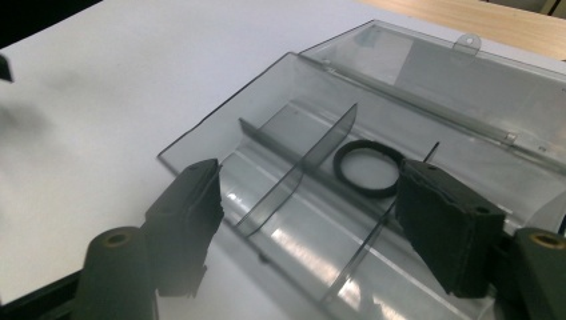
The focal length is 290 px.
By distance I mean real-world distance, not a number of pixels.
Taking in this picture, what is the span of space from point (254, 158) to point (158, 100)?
0.125 m

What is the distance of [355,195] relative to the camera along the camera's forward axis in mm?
182

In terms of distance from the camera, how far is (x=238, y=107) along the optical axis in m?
0.201

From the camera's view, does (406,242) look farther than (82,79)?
No

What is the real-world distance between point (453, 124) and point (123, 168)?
23.5cm

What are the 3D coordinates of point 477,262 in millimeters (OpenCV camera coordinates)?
(46, 24, 68)

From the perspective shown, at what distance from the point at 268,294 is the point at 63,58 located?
0.372 metres

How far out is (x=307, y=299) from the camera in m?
0.157

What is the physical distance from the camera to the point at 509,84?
0.222 meters

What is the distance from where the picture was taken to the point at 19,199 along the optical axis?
22.7 centimetres

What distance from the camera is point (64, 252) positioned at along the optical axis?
19.4 centimetres

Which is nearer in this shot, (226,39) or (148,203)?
(148,203)

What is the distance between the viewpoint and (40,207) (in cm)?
21.9

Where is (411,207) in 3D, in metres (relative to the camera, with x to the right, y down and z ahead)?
(0.040, 0.015, 0.089)

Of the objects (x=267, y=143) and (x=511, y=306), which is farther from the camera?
(x=267, y=143)

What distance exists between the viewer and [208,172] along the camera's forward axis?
8.8 centimetres

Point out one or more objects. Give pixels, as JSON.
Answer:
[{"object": "black ring", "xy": [369, 167]}]

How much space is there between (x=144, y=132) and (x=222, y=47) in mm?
127
